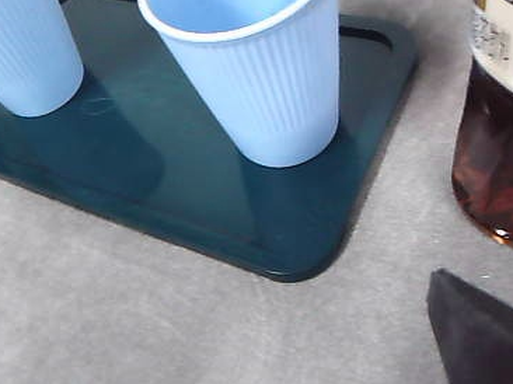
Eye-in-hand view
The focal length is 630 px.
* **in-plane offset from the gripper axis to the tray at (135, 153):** left by 3.3 centimetres, down by 6.0 centimetres
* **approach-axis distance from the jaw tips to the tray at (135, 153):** 21.8 centimetres
